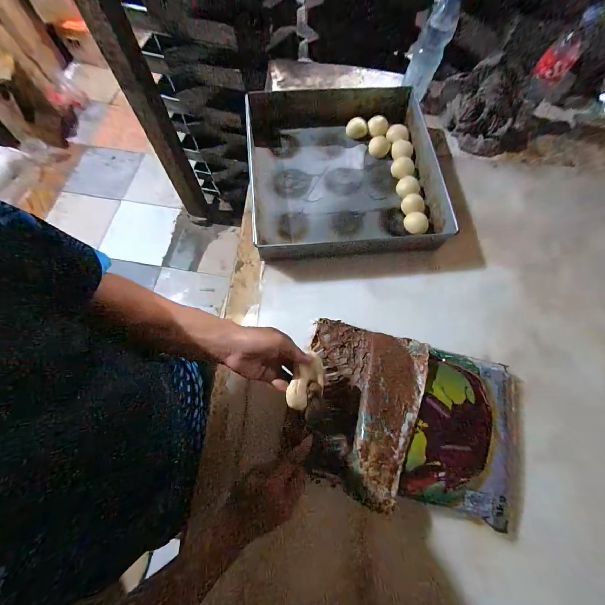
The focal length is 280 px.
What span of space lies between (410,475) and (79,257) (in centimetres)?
55.5

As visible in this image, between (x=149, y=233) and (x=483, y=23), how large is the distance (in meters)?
1.759

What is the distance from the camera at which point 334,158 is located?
68.2cm

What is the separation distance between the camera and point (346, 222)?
0.633m

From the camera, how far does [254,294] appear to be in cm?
56.4

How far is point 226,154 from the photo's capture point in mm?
1418

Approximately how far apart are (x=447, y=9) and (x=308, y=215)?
1.694 feet

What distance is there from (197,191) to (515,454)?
6.020 ft

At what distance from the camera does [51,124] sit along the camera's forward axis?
1.788m

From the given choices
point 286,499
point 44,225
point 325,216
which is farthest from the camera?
point 325,216

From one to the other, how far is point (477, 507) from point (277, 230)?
0.609 metres

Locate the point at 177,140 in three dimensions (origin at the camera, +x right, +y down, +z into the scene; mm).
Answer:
(-633, -823, 1402)

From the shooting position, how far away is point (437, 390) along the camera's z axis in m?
0.467

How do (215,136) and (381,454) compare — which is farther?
(215,136)

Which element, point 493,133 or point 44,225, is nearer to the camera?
point 44,225

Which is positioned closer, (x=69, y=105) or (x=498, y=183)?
(x=498, y=183)

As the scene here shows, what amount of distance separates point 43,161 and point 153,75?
4.548 ft

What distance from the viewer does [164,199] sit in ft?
5.744

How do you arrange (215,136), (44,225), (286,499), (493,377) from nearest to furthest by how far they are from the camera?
1. (44,225)
2. (286,499)
3. (493,377)
4. (215,136)

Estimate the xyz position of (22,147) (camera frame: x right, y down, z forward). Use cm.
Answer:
(-182.9, -100.9, 180.4)

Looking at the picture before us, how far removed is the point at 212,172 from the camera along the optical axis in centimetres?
156.4

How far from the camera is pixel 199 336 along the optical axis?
1.237 feet

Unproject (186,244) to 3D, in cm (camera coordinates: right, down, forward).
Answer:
(-68.5, -34.6, 163.9)
